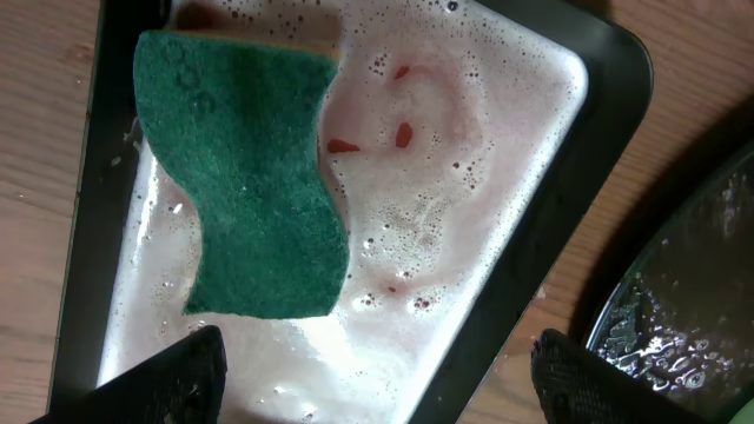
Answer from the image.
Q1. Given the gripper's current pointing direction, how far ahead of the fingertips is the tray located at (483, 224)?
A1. roughly 10.9cm

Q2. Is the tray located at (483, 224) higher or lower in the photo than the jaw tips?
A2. higher

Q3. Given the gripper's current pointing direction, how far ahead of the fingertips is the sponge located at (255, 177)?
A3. roughly 6.7cm

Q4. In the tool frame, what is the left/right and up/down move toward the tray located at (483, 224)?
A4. 5.6cm to the right, then 2.2cm down

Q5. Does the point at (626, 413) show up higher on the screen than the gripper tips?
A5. no

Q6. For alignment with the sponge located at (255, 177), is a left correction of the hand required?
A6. yes

